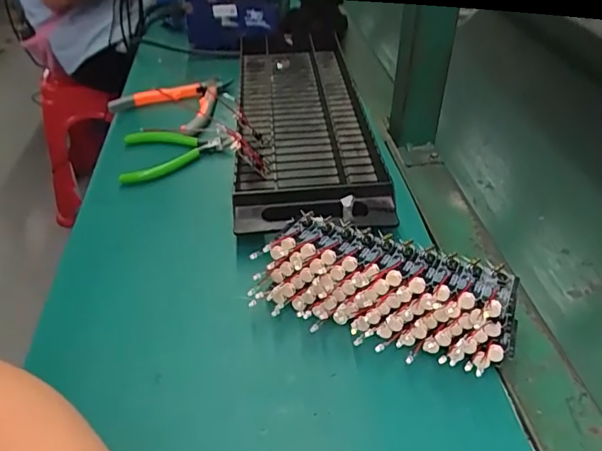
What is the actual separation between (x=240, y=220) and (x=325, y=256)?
3.93 inches

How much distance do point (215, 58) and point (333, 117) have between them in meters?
0.245

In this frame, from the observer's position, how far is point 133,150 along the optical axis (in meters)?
0.547

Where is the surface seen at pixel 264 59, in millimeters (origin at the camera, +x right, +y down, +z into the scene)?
(-47, -212, 657)

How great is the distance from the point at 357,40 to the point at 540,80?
31.1cm

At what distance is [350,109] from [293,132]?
76 millimetres

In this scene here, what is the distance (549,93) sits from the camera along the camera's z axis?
0.835 metres

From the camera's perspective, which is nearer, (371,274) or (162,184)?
(371,274)

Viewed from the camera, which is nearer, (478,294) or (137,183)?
(478,294)

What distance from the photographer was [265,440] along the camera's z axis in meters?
0.295

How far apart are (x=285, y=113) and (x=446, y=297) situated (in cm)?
31.1

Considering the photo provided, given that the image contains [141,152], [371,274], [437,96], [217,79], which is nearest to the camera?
[371,274]

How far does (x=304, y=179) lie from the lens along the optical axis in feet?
1.596

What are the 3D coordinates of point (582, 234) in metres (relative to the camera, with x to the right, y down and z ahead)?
(0.576, 0.018, 1.051)

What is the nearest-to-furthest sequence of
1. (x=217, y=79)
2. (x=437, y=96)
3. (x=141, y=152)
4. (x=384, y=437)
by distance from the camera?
(x=384, y=437), (x=437, y=96), (x=141, y=152), (x=217, y=79)

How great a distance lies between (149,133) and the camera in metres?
0.552

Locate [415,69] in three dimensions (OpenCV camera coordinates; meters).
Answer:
(0.101, -0.138, 0.454)

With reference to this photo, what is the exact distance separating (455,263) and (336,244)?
0.265ft

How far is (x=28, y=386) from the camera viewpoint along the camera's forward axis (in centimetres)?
26.2

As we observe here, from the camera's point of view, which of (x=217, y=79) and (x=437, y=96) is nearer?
(x=437, y=96)

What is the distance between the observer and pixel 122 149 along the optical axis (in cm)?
55.6

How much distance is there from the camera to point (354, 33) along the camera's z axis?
2.524ft

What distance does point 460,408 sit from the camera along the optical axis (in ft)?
0.990
